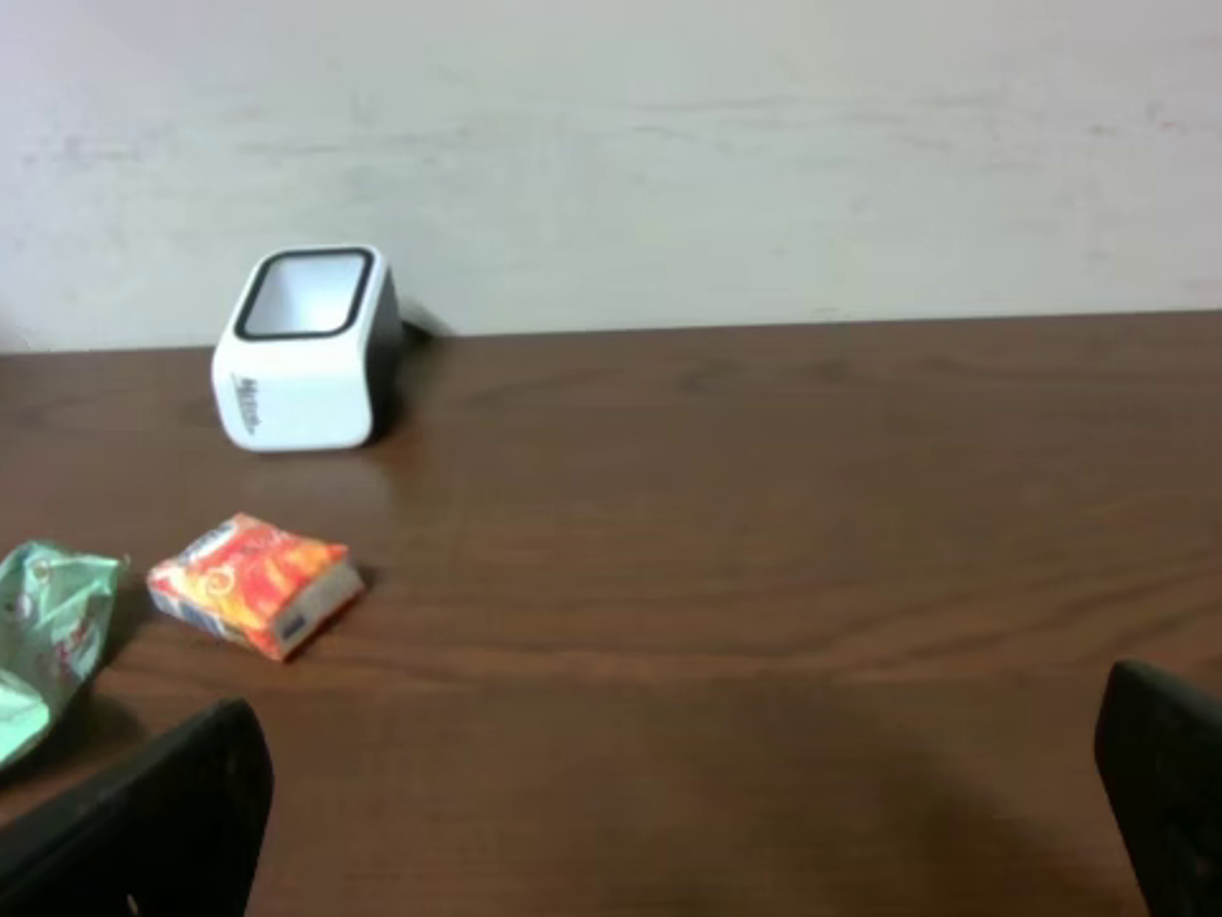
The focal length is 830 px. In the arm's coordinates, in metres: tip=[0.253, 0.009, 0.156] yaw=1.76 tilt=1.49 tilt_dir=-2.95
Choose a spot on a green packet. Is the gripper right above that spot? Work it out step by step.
Green packet: at (8, 666)
Going straight down, the gripper lands: below the image
Error right in the image ≈ -0.237 m
Error up in the image ≈ 0.150 m
Image right, in the arm's axes = (cos(yaw), sin(yaw)) = (cos(1.76), sin(1.76)) = (-0.188, 0.982)
Image up, in the arm's axes = (-sin(yaw), cos(yaw)) = (-0.982, -0.188)
Move = error right * image right + error up * image up = -0.237 * (-0.188, 0.982) + 0.150 * (-0.982, -0.188) = (-0.103, -0.261) m
Target = tip + move = (0.253, 0.009) + (-0.103, -0.261) = (0.150, -0.252) m
Distance to move = sqrt((-0.103)^2 + (-0.261)^2) = 0.281 m
Lined up (within 0.02 m)? 0.281 >= 0.02, so no
